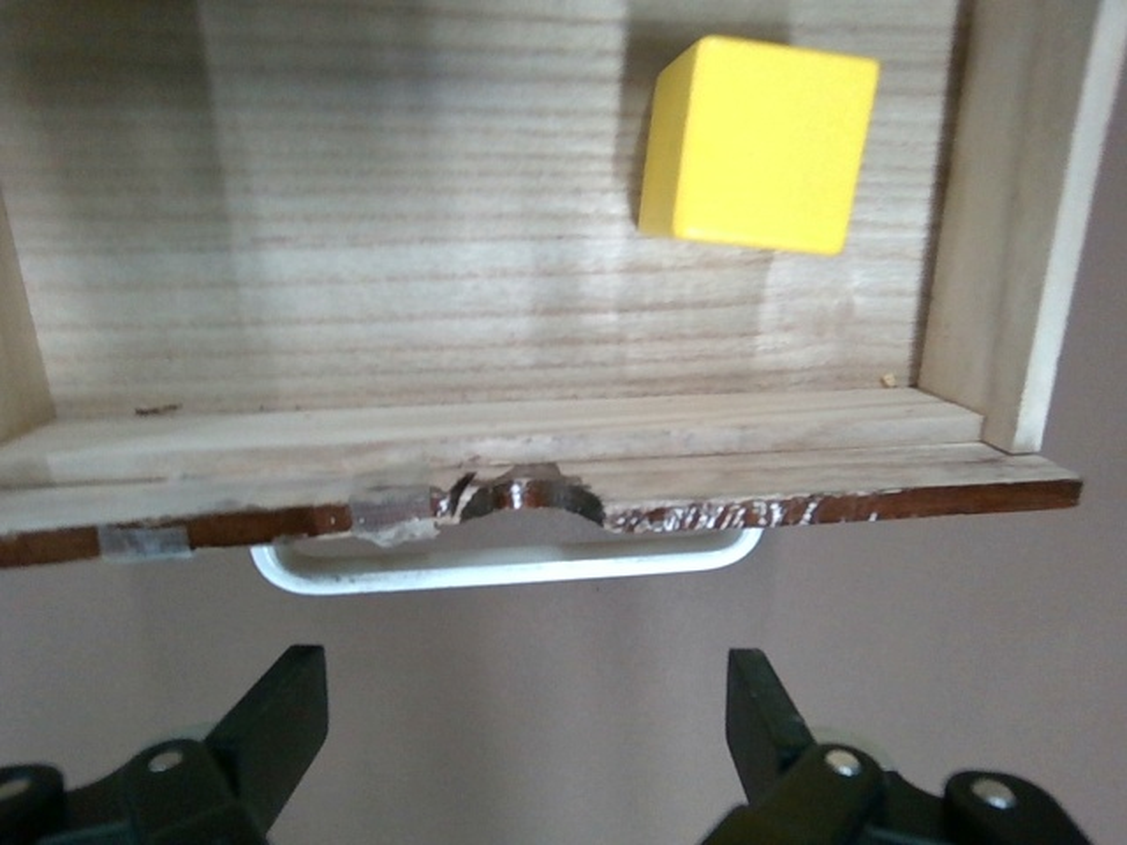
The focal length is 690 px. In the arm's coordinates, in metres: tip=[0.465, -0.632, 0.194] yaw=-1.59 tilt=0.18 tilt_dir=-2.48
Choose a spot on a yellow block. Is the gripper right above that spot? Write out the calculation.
Yellow block: pixel (758, 145)
Spot straight below the gripper: (516, 581)
Error right in the picture ≈ 0.067 m
Error up in the picture ≈ 0.129 m
Picture right, in the arm's axes = (cos(yaw), sin(yaw)) = (cos(-1.59), sin(-1.59)) = (-0.019, -1.000)
Picture up, in the arm's axes = (-sin(yaw), cos(yaw)) = (1.000, -0.019)
Move = error right × picture right + error up × picture up = 0.067 × (-0.019, -1.000) + 0.129 × (1.000, -0.019) = (0.128, -0.069) m
New position = tip + move = (0.465, -0.632) + (0.128, -0.069) = (0.593, -0.701) m
Length of the move = √(0.128² + (-0.069)²) = 0.145 m
Lined up (within 0.02 m)? 0.145 ≥ 0.02, so no
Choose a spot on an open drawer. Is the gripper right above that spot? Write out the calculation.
Open drawer: pixel (530, 458)
Spot straight below the gripper: (516, 581)
Error right in the picture ≈ 0.006 m
Error up in the picture ≈ 0.044 m
Picture right, in the arm's axes = (cos(yaw), sin(yaw)) = (cos(-1.59), sin(-1.59)) = (-0.019, -1.000)
Picture up, in the arm's axes = (-sin(yaw), cos(yaw)) = (1.000, -0.019)
Move = error right × picture right + error up × picture up = 0.006 × (-0.019, -1.000) + 0.044 × (1.000, -0.019) = (0.044, -0.007) m
New position = tip + move = (0.465, -0.632) + (0.044, -0.007) = (0.509, -0.639) m
Length of the move = √(0.044² + (-0.007)²) = 0.045 m
Lined up (within 0.02 m)? 0.045 ≥ 0.02, so no
